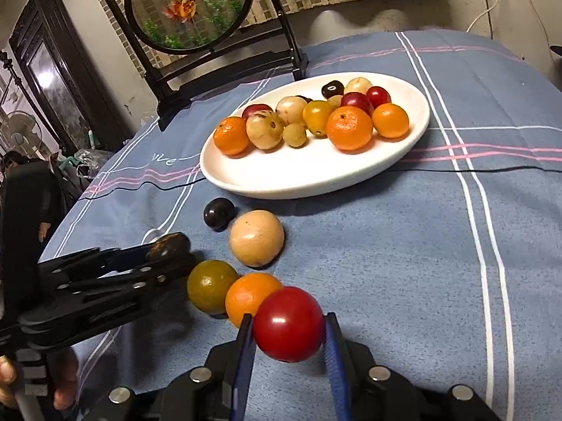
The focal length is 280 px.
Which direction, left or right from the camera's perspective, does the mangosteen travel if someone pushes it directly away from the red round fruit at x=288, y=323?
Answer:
Left.
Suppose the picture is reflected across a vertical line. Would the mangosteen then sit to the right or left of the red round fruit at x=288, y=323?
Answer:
Right.
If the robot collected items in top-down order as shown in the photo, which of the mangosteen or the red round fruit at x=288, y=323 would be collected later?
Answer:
The red round fruit.
